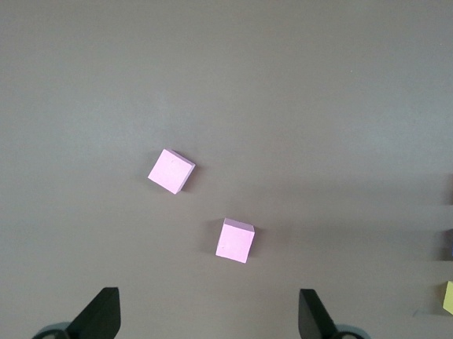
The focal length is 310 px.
What's the remaining forward stroke to the pink cube seen at <172, 169>?
A. 40.7 cm
B. 21.3 cm
Answer:
A
how far to strafe and how far to raise or lower to aim at the pink cube seen at <172, 169>
A. right by 9.3 cm / up by 6.9 cm
B. left by 9.3 cm / up by 6.9 cm
C. left by 9.3 cm / down by 6.9 cm
D. right by 9.3 cm / down by 6.9 cm
Answer:
B
